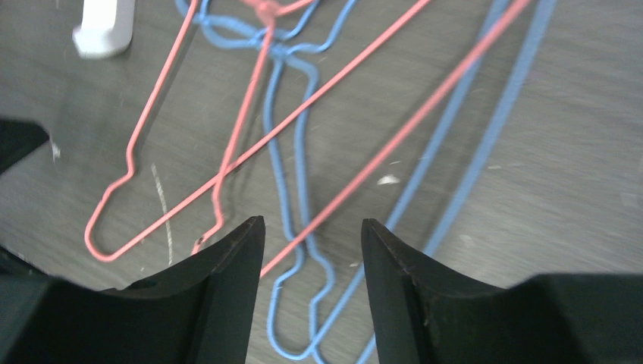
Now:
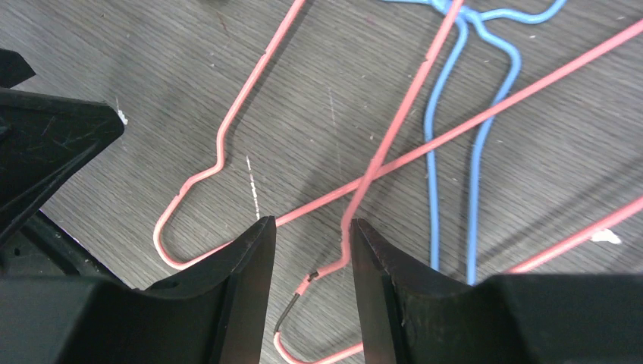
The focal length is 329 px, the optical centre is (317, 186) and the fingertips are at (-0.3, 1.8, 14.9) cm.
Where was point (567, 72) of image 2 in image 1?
[342, 75]
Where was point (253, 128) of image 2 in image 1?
[155, 143]
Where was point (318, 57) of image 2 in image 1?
[193, 88]
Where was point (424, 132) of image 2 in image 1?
[264, 128]
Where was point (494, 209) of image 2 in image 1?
[320, 173]
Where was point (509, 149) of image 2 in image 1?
[321, 131]
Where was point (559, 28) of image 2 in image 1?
[337, 51]
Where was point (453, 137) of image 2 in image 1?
[283, 128]
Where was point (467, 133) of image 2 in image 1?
[294, 125]
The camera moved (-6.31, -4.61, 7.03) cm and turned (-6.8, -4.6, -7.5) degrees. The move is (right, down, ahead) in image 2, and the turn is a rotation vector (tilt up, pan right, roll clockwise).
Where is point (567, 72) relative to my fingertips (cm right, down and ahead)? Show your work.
Match in image 1: (342, 75)
Lens distortion: small
Corrected for the turn = (342, 75) rotated by (6.8, 4.6, 7.5) degrees = (389, 34)
Disparity in x = 389 − 567 = -178 px
Pixels from centre = 389 − 317 = 72 px
Depth = (focal length × move right − pixels from centre × move ahead) / disparity = (329 × (-6.31) − 72 × 7.03) / (-178) = (-2075.99 − 506.16) / (-178) = -2582.15 / (-178) = 14.5 cm
Right of the camera ≈ 11.2 cm
Down from the camera ≈ -5.1 cm
Offset = (right, down, depth) − fingertips = (11.2, -5.1, 14.5) − (-0.3, 1.8, 14.9) = (11.5, -6.9, -0.4) cm
Would the fingertips close on that exact spot? no
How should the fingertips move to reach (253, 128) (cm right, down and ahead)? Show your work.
Match in image 1: (155, 143)
Lens distortion: small
Corrected for the turn = (155, 143) rotated by (6.8, 4.6, 7.5) degrees = (192, 86)
Disparity in x = 192 − 253 = -61 px
Pixels from centre = 192 − 317 = -125 px
Depth = (focal length × move right − pixels from centre × move ahead) / disparity = (329 × (-6.31) − (-125) × 7.03) / (-61) = (-2075.99 − (-878.75)) / (-61) = -1197.24 / (-61) = 19.6 cm
Right of the camera = (x − centre x) × depth / focal length = (253 − 317) × 19.6 / 329 = -3.8 cm
Down from the camera = (y − centre y) × depth / focal length = (128 − 186) × 19.6 / 329 = -3.5 cm
Offset = (right, down, depth) − fingertips = (-3.8, -3.5, 19.6) − (-0.3, 1.8, 14.9) = (-3.5, -5.3, 4.7) cm
Would the fingertips close on that exact spot? no
